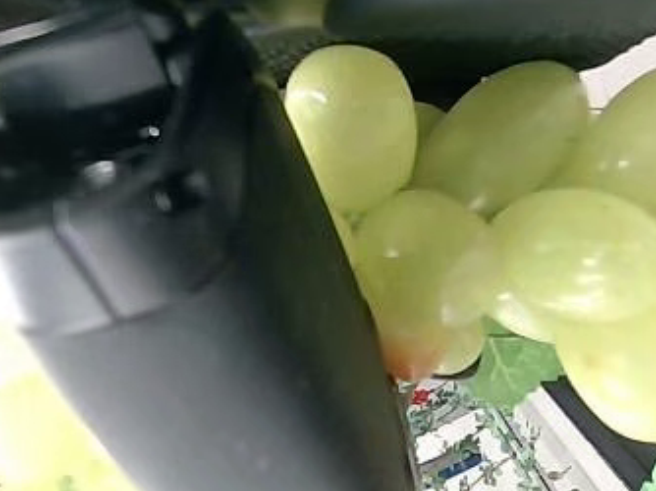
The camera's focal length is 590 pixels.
[request] Give the depth of the spot at pixel (x=405, y=444) relative to the camera. Give it in centimetres. Answer in a sentence.
[reply] The range from the camera to the spot at pixel (x=405, y=444) is 9.3 centimetres.
[request] Would you say the spot at pixel (x=391, y=109) or the spot at pixel (x=89, y=132) is farther from the camera? Answer in a sentence.
[reply] Checking the spot at pixel (x=391, y=109) against the spot at pixel (x=89, y=132), the farther from the camera turns out to be the spot at pixel (x=391, y=109).
[request] Estimate the distance that separates the spot at pixel (x=234, y=175) and the spot at pixel (x=89, y=132). Give it in centimetres. Answer in a sentence.
[reply] The 3D distance between the spot at pixel (x=234, y=175) and the spot at pixel (x=89, y=132) comes to 1.5 centimetres.
